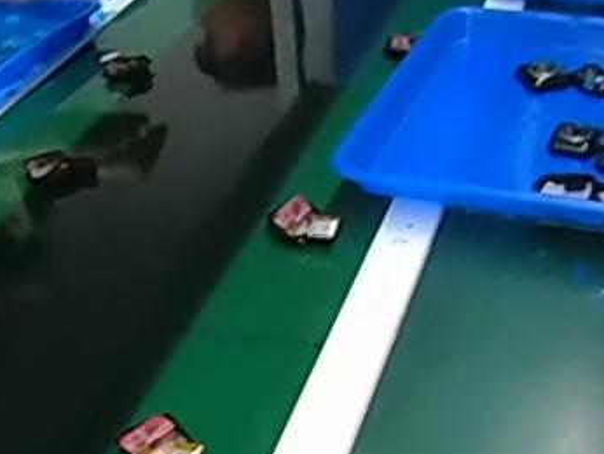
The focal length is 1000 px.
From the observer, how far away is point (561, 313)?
63.8 centimetres

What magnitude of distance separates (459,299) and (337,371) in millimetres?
97

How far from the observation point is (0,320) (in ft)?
4.804

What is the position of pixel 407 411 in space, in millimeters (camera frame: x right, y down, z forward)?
(62, 108, 579)

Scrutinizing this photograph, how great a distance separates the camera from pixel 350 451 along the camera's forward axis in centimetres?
55.2

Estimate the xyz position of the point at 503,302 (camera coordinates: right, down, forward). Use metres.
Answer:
(0.132, 0.050, 0.650)

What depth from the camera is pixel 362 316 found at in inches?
25.59

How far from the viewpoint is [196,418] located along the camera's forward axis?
1.924 feet

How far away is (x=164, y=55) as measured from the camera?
6.794 feet

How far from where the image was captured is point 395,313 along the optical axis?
64.6 centimetres

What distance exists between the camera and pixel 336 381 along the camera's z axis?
0.608 meters

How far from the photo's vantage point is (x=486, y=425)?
1.842 ft

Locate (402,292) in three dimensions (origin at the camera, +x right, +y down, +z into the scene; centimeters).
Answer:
(6.7, 4.4, 66.4)
